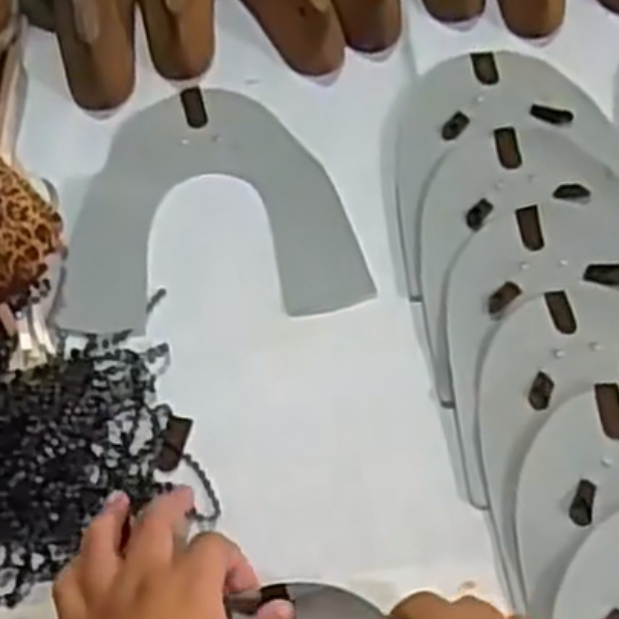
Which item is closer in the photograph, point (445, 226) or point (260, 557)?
point (260, 557)

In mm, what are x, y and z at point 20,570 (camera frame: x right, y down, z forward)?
(-137, 124, 476)

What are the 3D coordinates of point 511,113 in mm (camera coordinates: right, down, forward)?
(117, -113, 628)

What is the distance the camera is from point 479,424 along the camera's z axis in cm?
52.4

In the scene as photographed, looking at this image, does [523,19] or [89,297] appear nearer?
[89,297]

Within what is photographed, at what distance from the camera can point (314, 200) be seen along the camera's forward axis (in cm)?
59.9

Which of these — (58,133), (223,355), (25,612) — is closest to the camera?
(25,612)

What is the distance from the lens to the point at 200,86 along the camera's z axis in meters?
0.64

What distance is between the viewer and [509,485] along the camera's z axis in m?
0.51

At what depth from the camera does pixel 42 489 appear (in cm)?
48.2

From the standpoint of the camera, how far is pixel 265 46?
2.167 ft

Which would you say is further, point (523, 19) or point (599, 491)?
point (523, 19)

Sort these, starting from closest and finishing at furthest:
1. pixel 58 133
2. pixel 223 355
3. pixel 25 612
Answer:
pixel 25 612
pixel 223 355
pixel 58 133

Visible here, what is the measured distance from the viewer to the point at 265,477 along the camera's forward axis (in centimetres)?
51.2

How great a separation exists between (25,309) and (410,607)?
247 mm

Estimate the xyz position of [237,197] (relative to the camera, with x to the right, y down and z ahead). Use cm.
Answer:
(-4.1, -6.3, 59.9)

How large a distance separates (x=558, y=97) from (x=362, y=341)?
20.2cm

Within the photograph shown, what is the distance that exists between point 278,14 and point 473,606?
37.4 cm

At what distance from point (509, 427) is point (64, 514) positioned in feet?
0.74

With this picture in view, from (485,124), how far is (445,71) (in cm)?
4.7

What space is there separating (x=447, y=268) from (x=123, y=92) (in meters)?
0.22

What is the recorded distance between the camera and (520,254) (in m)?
0.58

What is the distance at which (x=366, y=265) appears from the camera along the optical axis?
0.58 m
